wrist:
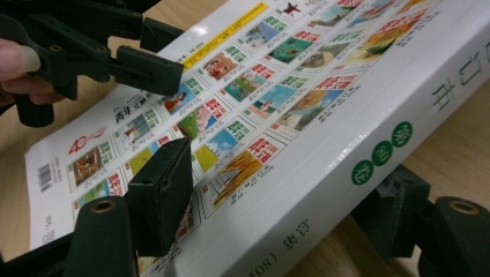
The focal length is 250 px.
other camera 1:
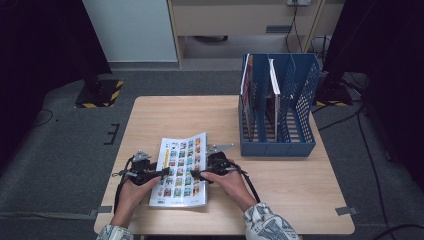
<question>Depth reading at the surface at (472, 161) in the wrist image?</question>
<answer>0.105m</answer>
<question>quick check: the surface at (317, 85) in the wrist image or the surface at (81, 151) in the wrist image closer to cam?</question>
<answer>the surface at (317, 85) in the wrist image</answer>
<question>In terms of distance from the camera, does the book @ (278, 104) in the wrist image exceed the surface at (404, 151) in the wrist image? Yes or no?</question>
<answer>yes</answer>
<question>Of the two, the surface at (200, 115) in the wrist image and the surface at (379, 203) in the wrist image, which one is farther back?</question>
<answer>the surface at (200, 115) in the wrist image</answer>
